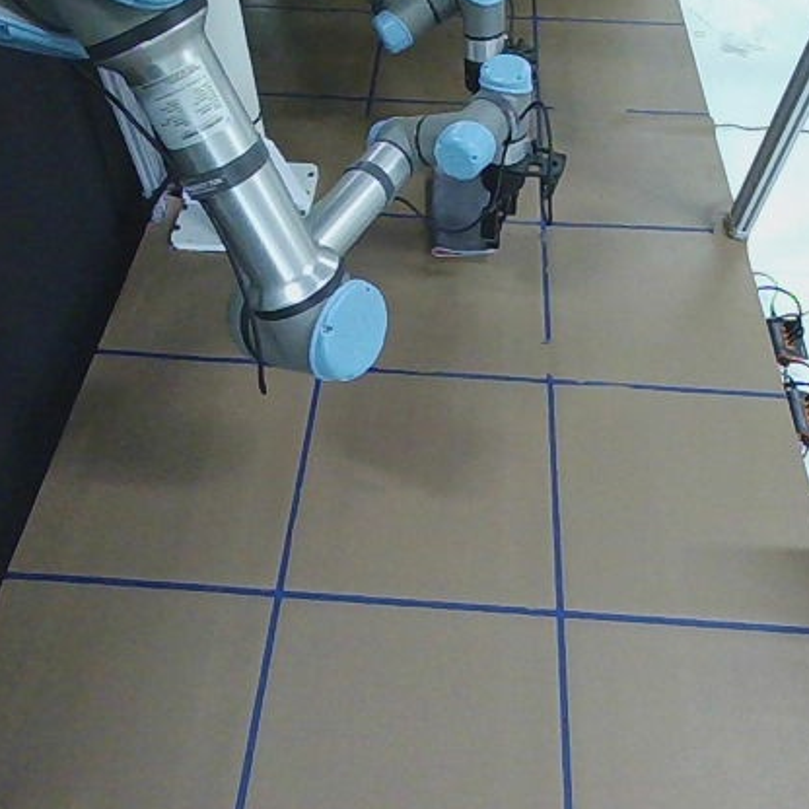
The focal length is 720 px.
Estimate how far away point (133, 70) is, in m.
0.621
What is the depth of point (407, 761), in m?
0.901
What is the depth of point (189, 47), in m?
0.623
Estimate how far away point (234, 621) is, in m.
1.003
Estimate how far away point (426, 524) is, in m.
1.086
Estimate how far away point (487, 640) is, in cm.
98.7
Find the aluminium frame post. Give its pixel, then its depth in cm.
(794, 125), 121.3 cm
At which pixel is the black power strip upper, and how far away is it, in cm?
(786, 331), 138.0 cm
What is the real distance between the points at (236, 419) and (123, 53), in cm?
68.0
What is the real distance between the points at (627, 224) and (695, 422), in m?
0.482
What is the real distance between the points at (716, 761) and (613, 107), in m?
1.401
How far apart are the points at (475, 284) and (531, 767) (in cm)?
82.1
